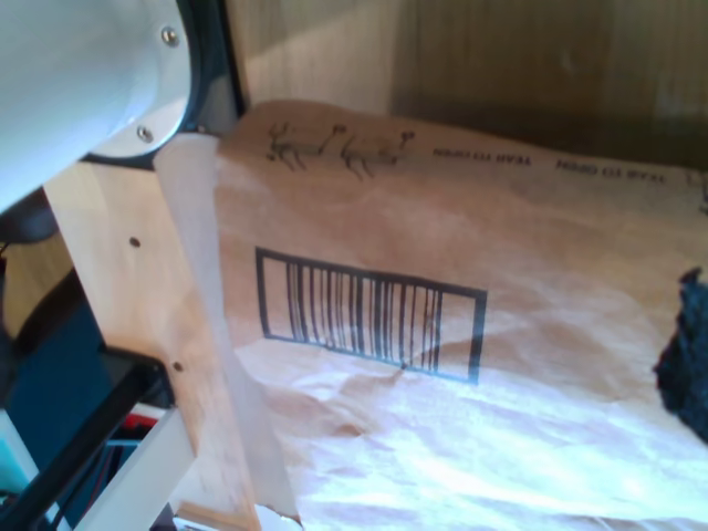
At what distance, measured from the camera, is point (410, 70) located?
0.885ft

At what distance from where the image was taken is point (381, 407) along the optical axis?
243mm

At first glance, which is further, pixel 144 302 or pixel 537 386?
pixel 144 302

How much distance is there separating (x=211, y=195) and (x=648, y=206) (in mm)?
128

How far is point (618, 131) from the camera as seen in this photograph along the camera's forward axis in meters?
0.254

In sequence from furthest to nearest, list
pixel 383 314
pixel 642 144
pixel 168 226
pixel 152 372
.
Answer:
pixel 152 372, pixel 168 226, pixel 642 144, pixel 383 314

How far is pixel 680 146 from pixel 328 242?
14.1 centimetres

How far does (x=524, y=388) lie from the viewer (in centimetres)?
20.5

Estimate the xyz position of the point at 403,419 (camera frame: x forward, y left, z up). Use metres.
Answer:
(0.243, -0.019, -0.054)

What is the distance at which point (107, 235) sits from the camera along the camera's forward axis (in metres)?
0.393

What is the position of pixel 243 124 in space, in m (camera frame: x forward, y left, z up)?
(0.208, 0.033, 0.045)

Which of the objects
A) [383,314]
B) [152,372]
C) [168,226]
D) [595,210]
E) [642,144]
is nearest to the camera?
[595,210]

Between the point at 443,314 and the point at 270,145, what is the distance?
0.072m

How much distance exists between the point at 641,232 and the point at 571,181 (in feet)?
0.071

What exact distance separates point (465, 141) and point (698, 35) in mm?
98

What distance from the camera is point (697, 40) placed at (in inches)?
8.95

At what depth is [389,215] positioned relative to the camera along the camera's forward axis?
192 mm

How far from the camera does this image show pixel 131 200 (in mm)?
369

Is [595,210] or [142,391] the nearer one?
[595,210]

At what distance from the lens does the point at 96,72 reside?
10.11 inches

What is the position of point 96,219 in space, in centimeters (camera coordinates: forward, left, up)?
(38.9, 14.6, 2.9)

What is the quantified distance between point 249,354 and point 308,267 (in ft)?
0.169

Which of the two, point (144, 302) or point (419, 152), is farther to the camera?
point (144, 302)
